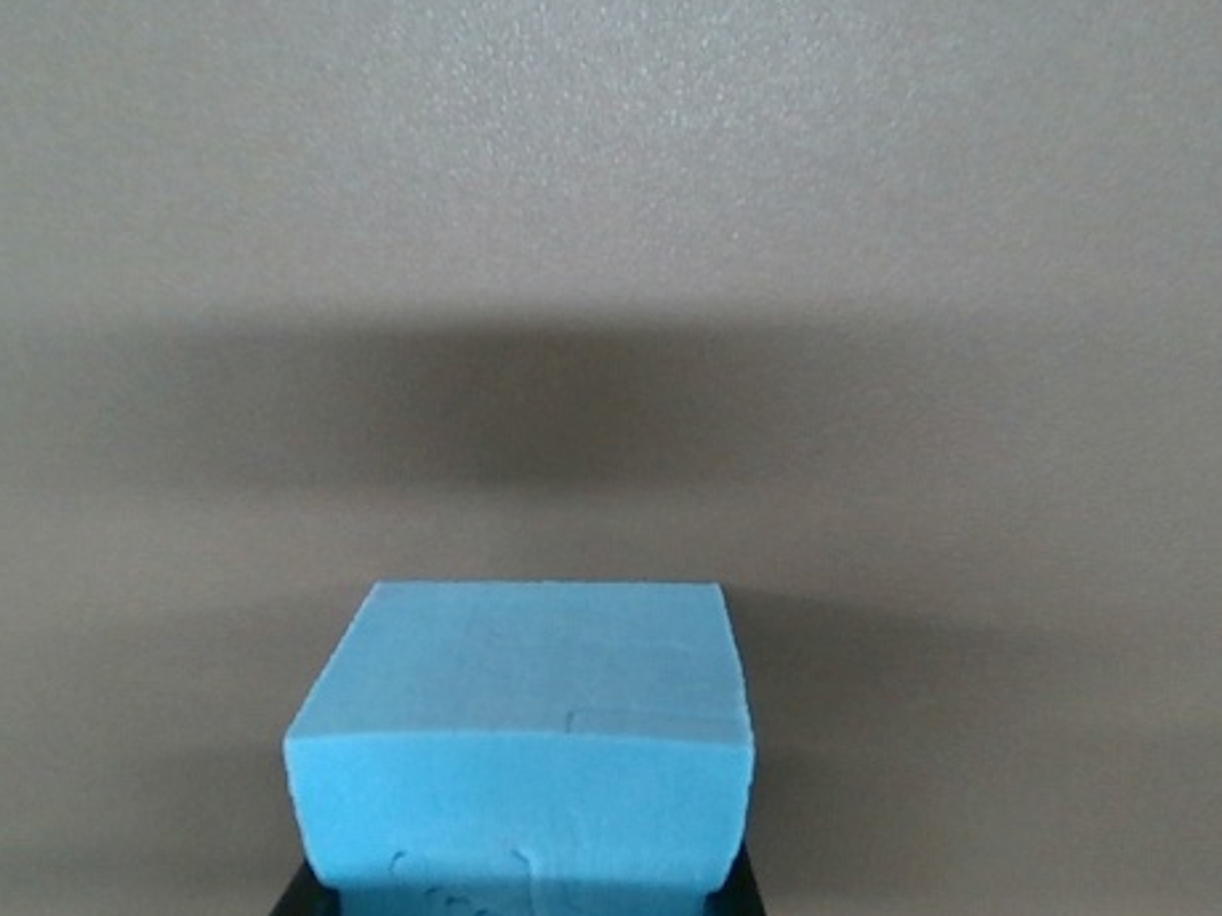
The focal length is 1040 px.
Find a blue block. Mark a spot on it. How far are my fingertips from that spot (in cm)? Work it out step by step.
Where the fingertips would meet: at (529, 889), depth ≈ 16.4 cm
Blue block: at (517, 760), depth ≈ 12.7 cm
Ahead = object depth − fingertip depth = 12.7 − 16.4 = -3.7 cm
Right of the fingertips ≈ 0.1 cm
Down from the fingertips ≈ -3.0 cm
Total distance = √(ahead² + right² + down²) = √((-3.7)² + 0.1² + (-3.0)²) = 4.8 cm
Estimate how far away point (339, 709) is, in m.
0.133
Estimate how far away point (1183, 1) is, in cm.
14.9
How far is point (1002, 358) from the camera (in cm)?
16.5
